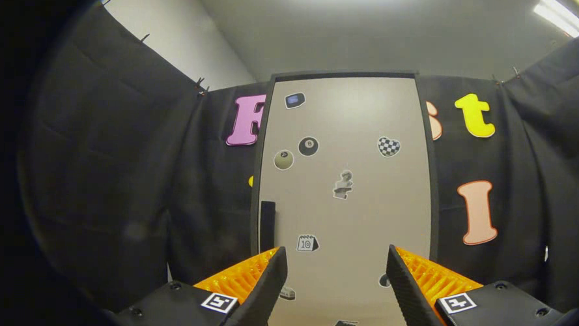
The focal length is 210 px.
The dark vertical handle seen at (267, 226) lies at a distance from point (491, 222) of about 0.876 meters.
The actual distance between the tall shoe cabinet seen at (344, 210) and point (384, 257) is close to 0.135 meters.
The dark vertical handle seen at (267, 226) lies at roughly 0.416 meters from the camera.
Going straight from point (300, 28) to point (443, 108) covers 2.062 meters.
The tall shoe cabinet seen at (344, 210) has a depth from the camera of 0.391 meters.
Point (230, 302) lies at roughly 0.072 meters from the camera.
